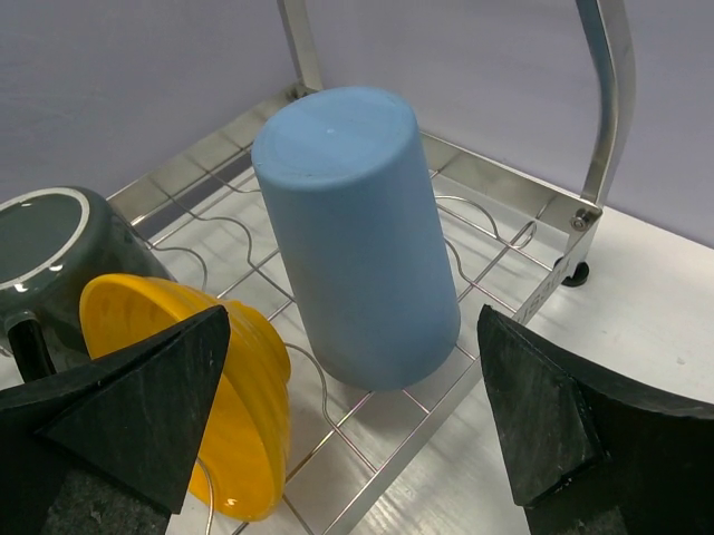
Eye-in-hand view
Operator: Would turning the camera to the left make the dark green-grey mug drift toward the edge of the frame?
a) no
b) yes
Robot: a
Operator: Which half of the photo, left or right, would you crop off to keep the dark green-grey mug?
a) right
b) left
Robot: a
Operator: Does moving the yellow bowl at (243,451) to the image centre require decreasing its x-coordinate?
a) no
b) yes
Robot: a
